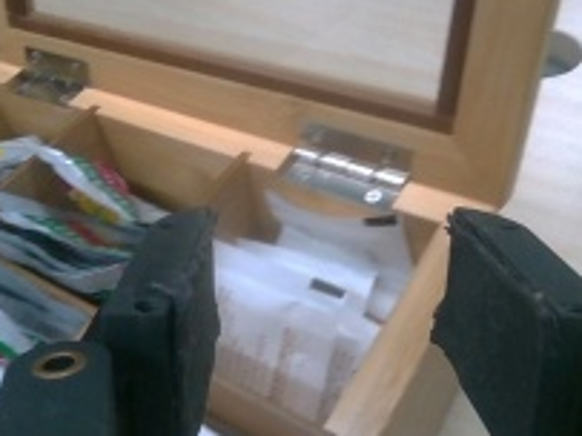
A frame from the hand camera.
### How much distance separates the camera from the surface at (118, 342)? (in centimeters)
~7.2 cm.

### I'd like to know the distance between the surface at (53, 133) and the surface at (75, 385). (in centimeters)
~21.2 cm.

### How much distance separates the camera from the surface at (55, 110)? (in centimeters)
~24.4 cm.

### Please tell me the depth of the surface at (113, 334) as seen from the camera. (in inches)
~2.8 in.

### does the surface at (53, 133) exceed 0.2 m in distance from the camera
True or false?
True.

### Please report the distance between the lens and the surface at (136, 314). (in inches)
~2.8 in.

